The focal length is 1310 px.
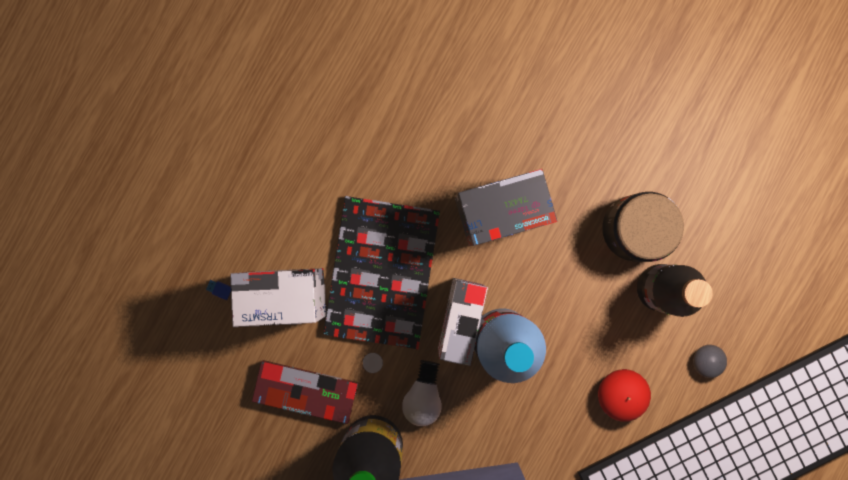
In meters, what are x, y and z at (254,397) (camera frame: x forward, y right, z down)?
(1.633, -0.211, 0.196)

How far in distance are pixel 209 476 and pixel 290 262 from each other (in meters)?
0.29

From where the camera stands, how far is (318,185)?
1.66 meters

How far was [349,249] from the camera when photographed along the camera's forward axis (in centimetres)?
164.3

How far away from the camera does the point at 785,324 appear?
5.440ft

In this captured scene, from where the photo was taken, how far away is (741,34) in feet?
5.45

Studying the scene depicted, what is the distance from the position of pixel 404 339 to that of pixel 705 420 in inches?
15.31

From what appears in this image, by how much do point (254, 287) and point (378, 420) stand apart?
24.4cm

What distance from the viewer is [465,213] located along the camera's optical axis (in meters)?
1.49

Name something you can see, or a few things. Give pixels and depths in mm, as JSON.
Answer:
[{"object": "coin", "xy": [372, 362], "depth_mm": 1656}, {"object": "jar", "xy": [643, 227], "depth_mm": 1536}]

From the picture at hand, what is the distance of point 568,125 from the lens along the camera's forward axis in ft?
5.45

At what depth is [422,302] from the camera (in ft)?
5.39

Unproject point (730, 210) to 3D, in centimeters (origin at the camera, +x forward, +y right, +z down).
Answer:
(165.9, 38.7, -3.7)

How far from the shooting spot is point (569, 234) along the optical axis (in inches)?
65.32

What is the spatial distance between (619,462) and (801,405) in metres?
0.24
